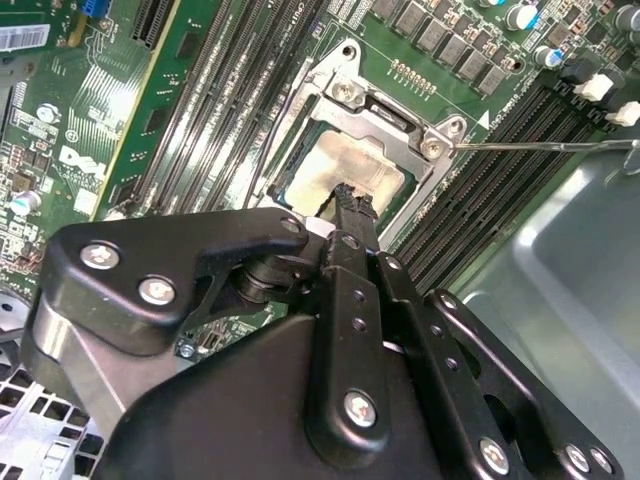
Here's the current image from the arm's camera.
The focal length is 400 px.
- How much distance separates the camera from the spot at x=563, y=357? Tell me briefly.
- Depth: 15.3 centimeters.
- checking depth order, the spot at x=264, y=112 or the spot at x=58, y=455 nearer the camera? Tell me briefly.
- The spot at x=264, y=112.
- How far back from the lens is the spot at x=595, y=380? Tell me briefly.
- Roughly 13.9 centimeters from the viewpoint.
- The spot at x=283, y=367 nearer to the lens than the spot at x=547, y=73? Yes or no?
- Yes.
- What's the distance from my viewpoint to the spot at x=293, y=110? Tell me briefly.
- Somewhere near 16.3 centimeters.
